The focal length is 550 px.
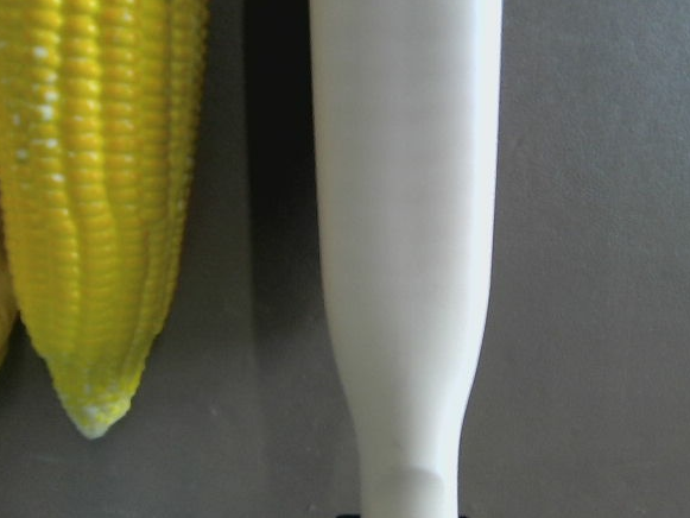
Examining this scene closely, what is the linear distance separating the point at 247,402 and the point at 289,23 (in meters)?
0.130

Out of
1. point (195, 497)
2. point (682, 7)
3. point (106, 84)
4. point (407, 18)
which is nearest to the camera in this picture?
point (407, 18)

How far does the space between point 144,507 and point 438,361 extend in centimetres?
15.8

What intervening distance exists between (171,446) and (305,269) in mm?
84

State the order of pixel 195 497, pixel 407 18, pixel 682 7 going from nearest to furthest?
pixel 407 18 → pixel 682 7 → pixel 195 497

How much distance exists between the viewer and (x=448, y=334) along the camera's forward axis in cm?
10.9

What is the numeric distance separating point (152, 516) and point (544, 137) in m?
0.201

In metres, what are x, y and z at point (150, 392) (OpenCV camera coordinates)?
(-0.069, 0.048, 0.198)

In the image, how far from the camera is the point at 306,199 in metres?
0.182

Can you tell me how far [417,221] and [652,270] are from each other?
140 mm

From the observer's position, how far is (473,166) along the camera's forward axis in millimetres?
108

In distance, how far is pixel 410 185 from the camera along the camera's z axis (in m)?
0.105

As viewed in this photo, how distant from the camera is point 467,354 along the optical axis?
4.43 inches

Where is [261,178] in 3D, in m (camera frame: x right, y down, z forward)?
(-0.027, -0.026, 0.179)

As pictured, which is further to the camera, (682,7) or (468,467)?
(468,467)

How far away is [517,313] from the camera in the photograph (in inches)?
7.97

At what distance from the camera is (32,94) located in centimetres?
12.0

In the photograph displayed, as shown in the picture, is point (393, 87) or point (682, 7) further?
point (682, 7)

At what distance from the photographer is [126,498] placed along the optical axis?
0.689 feet

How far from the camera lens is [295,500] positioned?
8.56 inches

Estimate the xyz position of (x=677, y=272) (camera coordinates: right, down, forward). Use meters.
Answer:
(0.125, 0.005, 0.204)

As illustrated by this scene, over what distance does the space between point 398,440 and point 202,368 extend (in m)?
0.105
